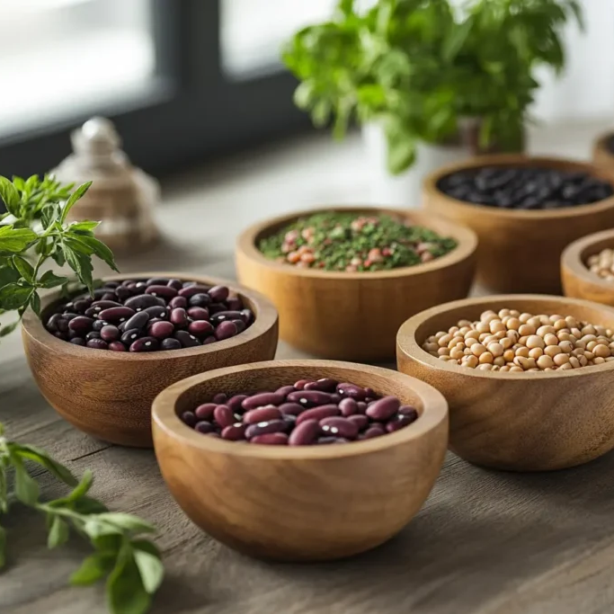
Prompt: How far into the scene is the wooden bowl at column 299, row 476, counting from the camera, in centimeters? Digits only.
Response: 84.8

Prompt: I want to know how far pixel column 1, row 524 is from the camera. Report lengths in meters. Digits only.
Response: 0.914

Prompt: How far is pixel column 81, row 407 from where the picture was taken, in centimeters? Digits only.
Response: 96.1

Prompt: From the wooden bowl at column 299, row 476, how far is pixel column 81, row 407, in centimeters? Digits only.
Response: 16.4

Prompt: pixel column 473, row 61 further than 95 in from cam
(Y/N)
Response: N

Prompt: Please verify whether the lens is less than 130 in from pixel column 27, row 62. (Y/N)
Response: Y

